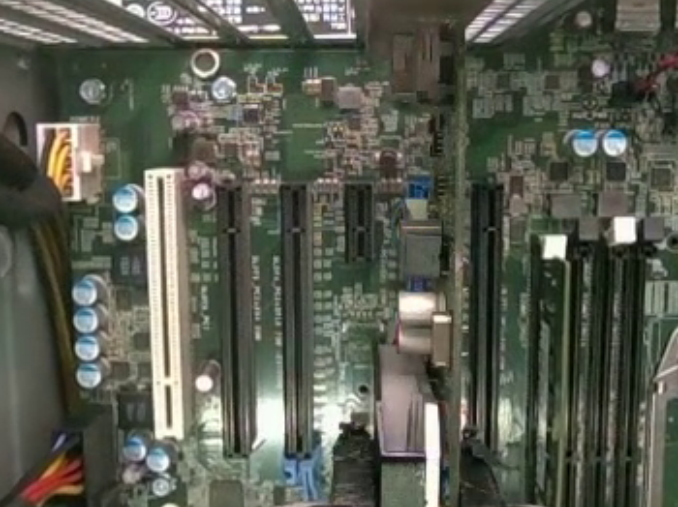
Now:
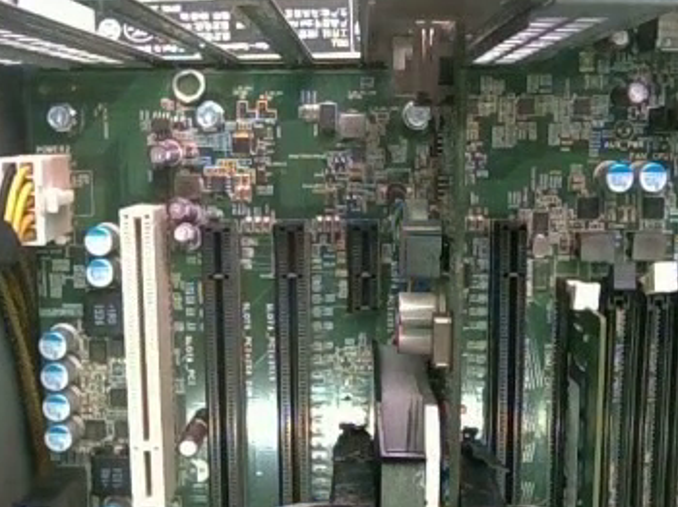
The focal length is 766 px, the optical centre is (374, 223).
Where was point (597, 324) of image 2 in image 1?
[563, 269]
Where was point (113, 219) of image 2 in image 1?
[138, 181]
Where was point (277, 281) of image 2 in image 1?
[283, 235]
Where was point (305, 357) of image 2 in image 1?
[307, 303]
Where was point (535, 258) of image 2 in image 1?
[512, 216]
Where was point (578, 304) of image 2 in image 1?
[547, 254]
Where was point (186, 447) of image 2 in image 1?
[203, 383]
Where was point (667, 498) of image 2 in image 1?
[630, 432]
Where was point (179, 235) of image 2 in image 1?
[196, 193]
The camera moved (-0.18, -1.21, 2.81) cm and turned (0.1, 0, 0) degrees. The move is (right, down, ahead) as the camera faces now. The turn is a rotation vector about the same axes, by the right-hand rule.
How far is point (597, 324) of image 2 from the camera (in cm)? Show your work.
Same point in image 1: (563, 269)
Lens distortion: small
Corrected for the turn = (563, 269) rotated by (-0.1, 0, 0) degrees = (563, 270)
Shift in y = 270 - 324 = -54 px
Pixels from centre = 270 - 223 = 47 px
Depth = (focal length × move down - pixels from centre × move ahead) / shift = (766 × (-1.21) - 47 × 2.81) / (-54) = (-926.86 - 132.07) / (-54) = -1058.93 / (-54) = 19.6 cm
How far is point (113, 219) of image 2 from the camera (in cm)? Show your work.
Same point in image 1: (138, 181)
Lens distortion: small
Corrected for the turn = (138, 181) rotated by (-0.1, 0, 0) degrees = (138, 182)
Shift in y = 182 - 219 = -37 px
Pixels from centre = 182 - 223 = -41 px
Depth = (focal length × move down - pixels from centre × move ahead) / shift = (766 × (-1.21) - (-41) × 2.81) / (-37) = (-926.86 - (-115.21)) / (-37) = -811.65 / (-37) = 21.9 cm
